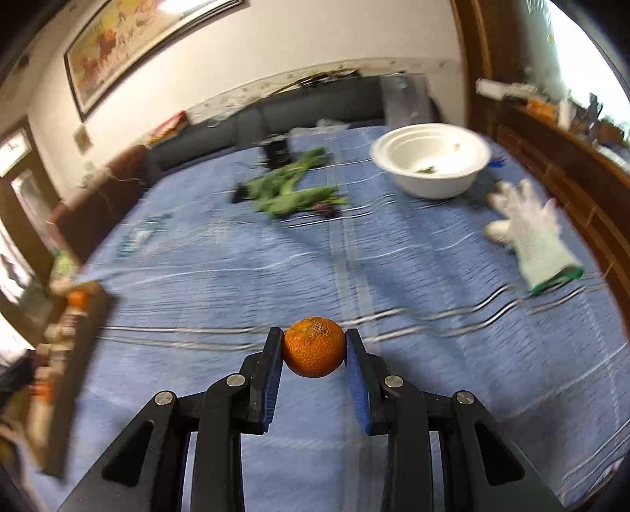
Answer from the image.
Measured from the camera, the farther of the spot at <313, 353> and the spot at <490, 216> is the spot at <490, 216>.
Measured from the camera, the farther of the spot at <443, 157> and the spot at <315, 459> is the spot at <443, 157>.
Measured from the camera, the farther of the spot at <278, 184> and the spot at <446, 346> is the spot at <278, 184>.
